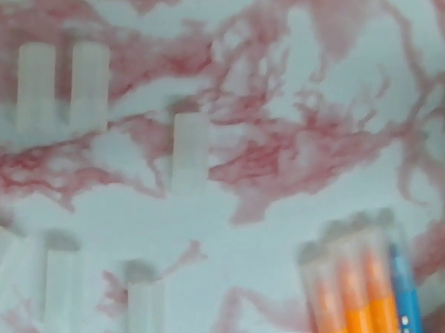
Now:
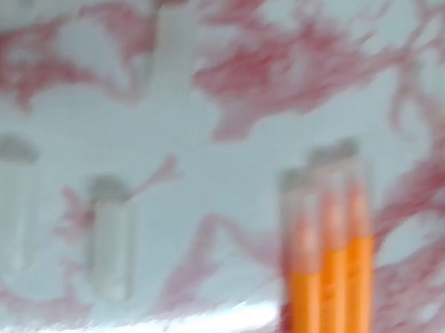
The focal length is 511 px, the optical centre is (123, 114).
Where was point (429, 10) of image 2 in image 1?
[430, 81]
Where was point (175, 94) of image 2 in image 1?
[195, 188]
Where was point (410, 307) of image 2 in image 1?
out of view
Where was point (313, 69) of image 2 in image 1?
[319, 153]
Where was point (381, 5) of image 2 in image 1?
[380, 85]
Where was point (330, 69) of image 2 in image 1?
[336, 151]
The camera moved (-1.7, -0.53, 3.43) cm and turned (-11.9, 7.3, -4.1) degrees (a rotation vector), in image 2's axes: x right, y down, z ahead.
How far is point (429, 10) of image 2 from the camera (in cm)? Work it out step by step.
In image 1: (430, 81)
Lens distortion: too large to triangulate
Depth by eye ≈ 22.6 cm
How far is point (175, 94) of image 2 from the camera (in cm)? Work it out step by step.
In image 1: (195, 188)
Lens distortion: small
Corrected for the turn = (195, 188) rotated by (11.9, -7.3, 4.1) degrees = (127, 84)
Shift in x = 127 − 175 = -48 px
Pixels from centre = 127 − 123 = 4 px
Depth = (focal length × move right − pixels from centre × move ahead) / shift = (511 × (-1.7) − 4 × 3.43) / (-48) = (-868.7 − 13.72) / (-48) = -882.42 / (-48) = 18.4 cm
